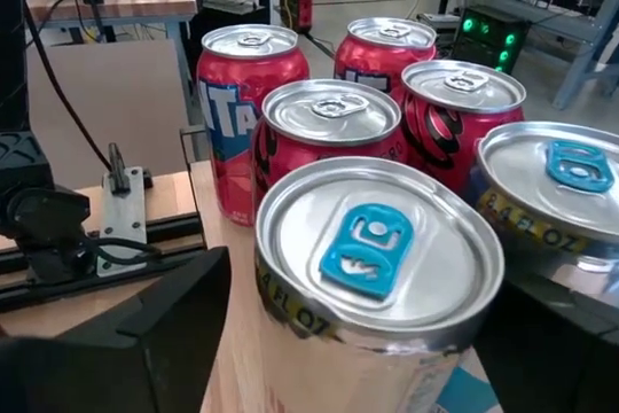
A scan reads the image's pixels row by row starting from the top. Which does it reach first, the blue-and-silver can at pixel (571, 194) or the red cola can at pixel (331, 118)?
the red cola can
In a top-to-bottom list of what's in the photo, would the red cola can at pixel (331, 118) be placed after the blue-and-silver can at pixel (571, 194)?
no
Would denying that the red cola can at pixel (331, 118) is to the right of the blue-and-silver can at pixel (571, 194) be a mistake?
no
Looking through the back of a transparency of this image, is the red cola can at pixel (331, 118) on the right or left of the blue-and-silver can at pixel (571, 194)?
right
